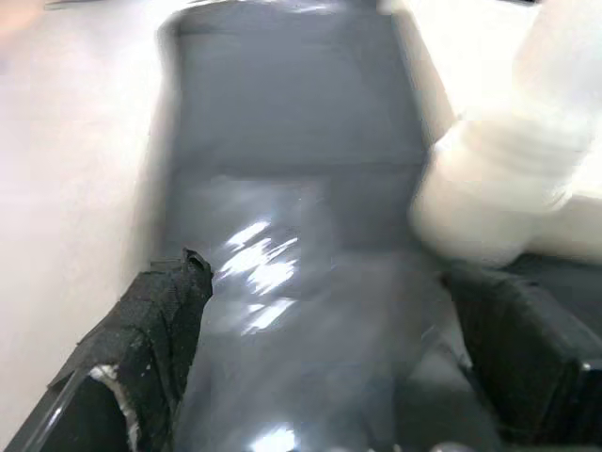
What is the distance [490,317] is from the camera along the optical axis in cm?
8.2

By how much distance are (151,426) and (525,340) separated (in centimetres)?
6.9

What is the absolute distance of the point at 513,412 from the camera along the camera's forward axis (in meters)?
0.073

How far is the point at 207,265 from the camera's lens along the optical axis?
106 millimetres

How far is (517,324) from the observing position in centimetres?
7.3

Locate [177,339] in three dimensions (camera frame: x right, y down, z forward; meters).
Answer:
(-0.026, 0.023, 0.077)

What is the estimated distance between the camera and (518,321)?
0.238 feet

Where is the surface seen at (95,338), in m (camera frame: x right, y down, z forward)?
(-0.035, 0.018, 0.063)

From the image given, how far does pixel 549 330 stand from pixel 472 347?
0.088 ft

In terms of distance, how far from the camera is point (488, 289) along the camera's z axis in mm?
84

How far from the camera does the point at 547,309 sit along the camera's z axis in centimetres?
7.1

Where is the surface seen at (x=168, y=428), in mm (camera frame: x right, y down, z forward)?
(-27, 40, 75)

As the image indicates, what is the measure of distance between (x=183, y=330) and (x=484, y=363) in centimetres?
6.6

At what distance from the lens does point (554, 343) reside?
0.064 m

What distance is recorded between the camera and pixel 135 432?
2.48 inches

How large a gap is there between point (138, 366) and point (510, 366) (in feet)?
0.224

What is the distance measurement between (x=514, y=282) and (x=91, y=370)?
0.262ft
